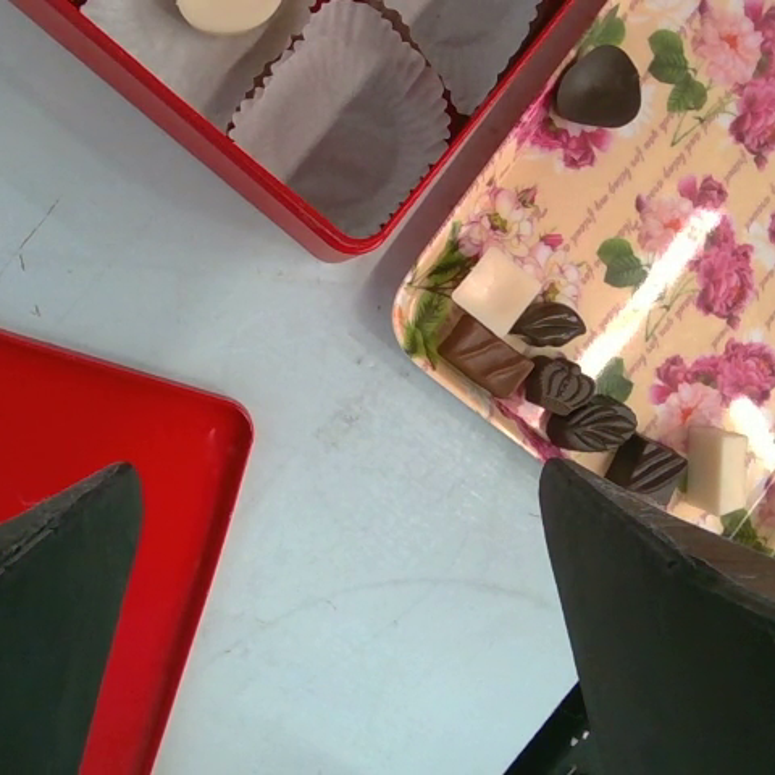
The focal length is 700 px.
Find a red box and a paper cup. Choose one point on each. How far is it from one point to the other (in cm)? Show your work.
Red box: at (330, 242), depth: about 23.0 cm
Paper cup: at (339, 121), depth: about 27.6 cm
Difference across the image: about 5.8 cm
Depth difference = 27.6 - 23.0 = 4.6 cm
Distance = sqrt(difference across the image^2 + depth difference^2) = sqrt(5.8^2 + 4.6^2) = 7.4 cm
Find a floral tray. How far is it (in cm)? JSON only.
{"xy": [767, 315], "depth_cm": 31.1}
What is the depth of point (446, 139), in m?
0.261
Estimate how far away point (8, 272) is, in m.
0.269
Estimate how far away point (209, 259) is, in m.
0.279
